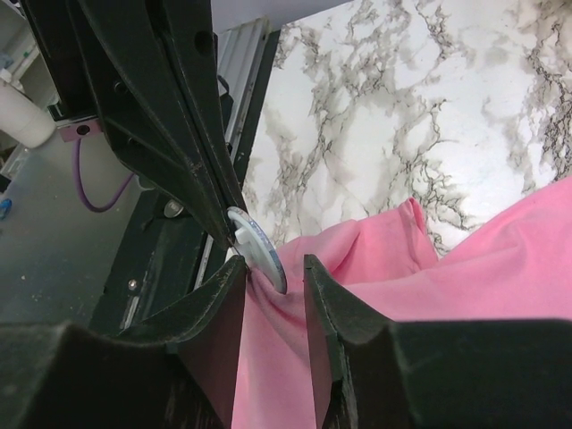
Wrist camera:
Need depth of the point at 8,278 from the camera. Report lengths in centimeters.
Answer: 50.2
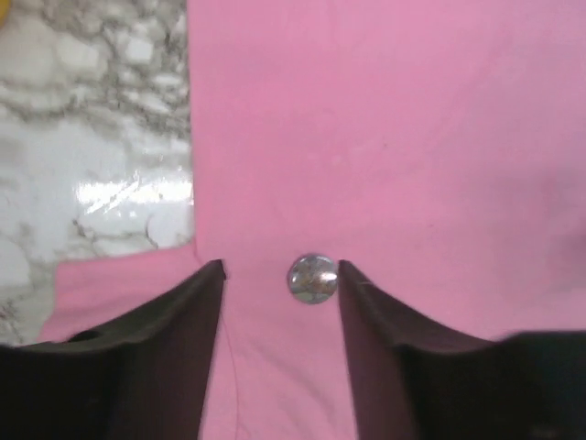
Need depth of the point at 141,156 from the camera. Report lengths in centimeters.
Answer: 28.6
